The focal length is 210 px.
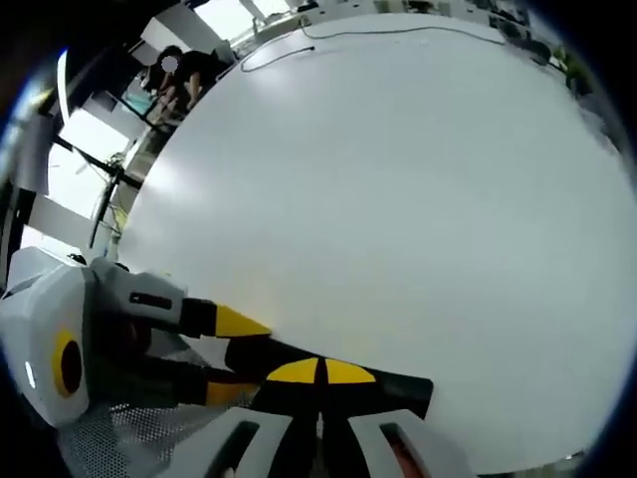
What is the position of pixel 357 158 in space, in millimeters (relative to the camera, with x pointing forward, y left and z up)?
(166, -34, 86)

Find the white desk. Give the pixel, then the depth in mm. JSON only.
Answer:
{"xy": [398, 199], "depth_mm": 142}

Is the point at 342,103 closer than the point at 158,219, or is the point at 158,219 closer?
the point at 342,103

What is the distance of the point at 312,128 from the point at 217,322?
209 millimetres

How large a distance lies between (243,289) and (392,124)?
0.206 meters

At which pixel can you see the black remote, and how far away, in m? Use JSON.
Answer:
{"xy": [398, 386], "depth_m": 0.099}

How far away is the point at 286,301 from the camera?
0.503 ft

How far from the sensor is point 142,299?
0.274 feet

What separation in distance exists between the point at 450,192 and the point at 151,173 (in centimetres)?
69.6

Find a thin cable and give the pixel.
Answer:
(298,51)

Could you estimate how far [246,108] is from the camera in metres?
0.294

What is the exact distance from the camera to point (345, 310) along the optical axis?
0.443 feet

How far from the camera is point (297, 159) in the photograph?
19.3 centimetres

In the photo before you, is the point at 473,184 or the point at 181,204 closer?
the point at 473,184

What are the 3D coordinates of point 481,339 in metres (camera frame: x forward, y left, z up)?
(0.095, -0.101, -0.051)

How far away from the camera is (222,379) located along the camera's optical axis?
11.6cm

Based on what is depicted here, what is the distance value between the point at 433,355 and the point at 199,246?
0.246 meters

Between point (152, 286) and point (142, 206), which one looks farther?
point (142, 206)

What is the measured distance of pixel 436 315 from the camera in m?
0.112

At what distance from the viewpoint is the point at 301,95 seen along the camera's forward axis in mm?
239
